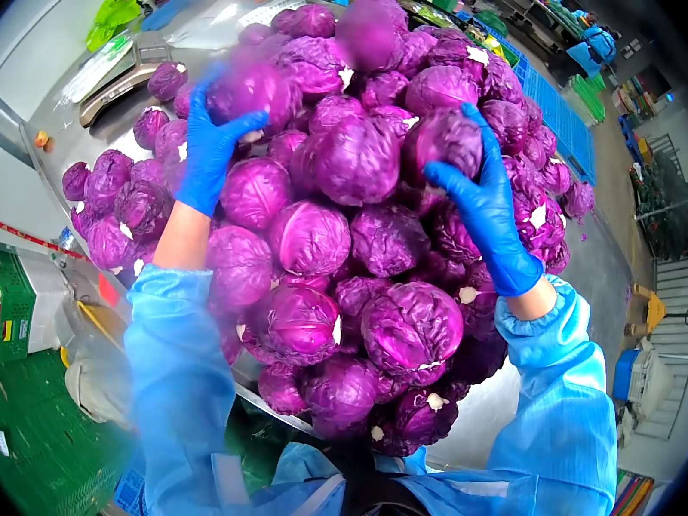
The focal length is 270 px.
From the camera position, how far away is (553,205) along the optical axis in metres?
0.456

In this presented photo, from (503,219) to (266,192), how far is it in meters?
0.287

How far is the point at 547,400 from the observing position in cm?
19.6

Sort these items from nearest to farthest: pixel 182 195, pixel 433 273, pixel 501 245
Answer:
pixel 501 245 < pixel 182 195 < pixel 433 273

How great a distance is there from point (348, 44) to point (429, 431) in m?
0.647

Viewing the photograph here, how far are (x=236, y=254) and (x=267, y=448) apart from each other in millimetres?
856

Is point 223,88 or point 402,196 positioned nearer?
point 223,88

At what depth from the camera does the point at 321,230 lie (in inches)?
12.93

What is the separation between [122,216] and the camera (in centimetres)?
31.6

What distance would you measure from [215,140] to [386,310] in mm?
269

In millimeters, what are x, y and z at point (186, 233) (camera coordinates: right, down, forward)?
(-174, -27, 255)

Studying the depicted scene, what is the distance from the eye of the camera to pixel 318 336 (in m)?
0.311

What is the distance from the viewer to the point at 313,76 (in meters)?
0.348

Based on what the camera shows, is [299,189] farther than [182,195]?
Yes

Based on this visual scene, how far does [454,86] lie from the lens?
0.982 feet

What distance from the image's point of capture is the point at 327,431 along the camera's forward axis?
39.8cm

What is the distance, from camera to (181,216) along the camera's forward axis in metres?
0.253

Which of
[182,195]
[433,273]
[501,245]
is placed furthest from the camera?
[433,273]

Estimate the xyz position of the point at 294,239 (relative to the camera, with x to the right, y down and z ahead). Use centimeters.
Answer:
(-6.3, -2.4, 33.2)

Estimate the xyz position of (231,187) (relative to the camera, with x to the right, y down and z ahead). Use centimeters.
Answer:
(-15.3, -9.6, 32.9)

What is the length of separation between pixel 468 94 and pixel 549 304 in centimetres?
30.8

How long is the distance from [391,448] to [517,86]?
0.731m

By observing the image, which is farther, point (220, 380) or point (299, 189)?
point (299, 189)
